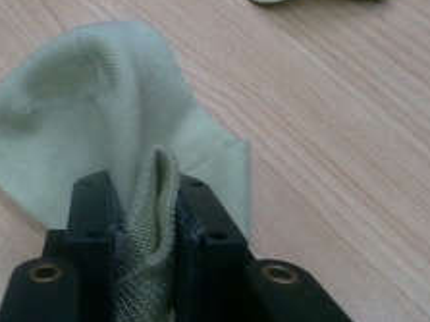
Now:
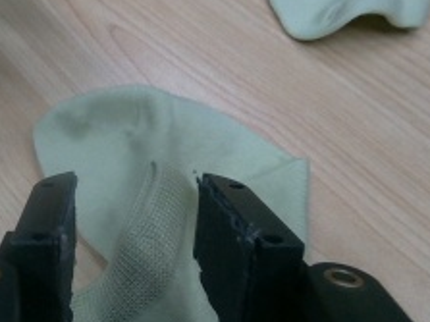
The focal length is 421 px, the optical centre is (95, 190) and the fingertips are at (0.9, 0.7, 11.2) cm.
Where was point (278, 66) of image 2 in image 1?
[233, 33]
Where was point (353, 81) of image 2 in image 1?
[319, 55]
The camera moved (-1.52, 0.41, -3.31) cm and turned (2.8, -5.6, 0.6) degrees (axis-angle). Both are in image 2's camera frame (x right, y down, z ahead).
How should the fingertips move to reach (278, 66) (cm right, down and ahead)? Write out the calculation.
Match in image 1: (233, 33)
Lens distortion: small
With the camera's turn undone = (233, 33) rotated by (-2.8, 5.6, -0.6) degrees = (276, 49)
Disparity in y = 49 - 66 = -17 px
Pixels from centre = 49 - 190 = -141 px
Depth = (focal length * move down - pixels from centre * move ahead) / disparity = (421 * 0.41 - (-141) * (-3.31)) / (-17) = (172.61 - 466.71) / (-17) = -294.1 / (-17) = 17.3 cm
Right of the camera = (x - centre x) * depth / focal length = (278 - 95) * 17.3 / 421 = 7.5 cm
Down from the camera = (y - centre y) * depth / focal length = (66 - 190) * 17.3 / 421 = -5.1 cm
Offset = (right, down, depth) - fingertips = (7.5, -5.1, 17.3) - (0.9, 0.7, 11.2) = (6.6, -5.8, 6.1) cm
Would closing now pinch that exact spot? no
